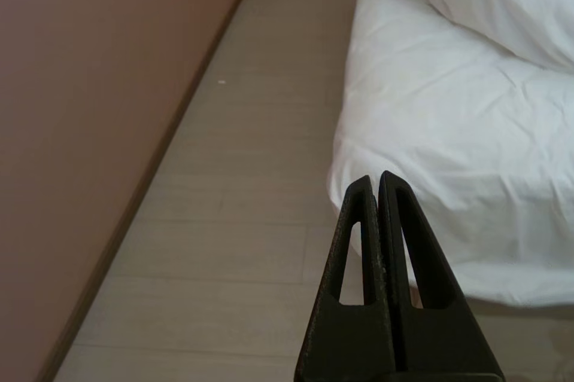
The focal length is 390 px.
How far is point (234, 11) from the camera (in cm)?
205.9
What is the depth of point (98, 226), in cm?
108.8
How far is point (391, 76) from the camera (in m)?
0.686
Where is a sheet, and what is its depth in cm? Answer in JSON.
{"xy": [560, 167], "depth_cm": 56.0}
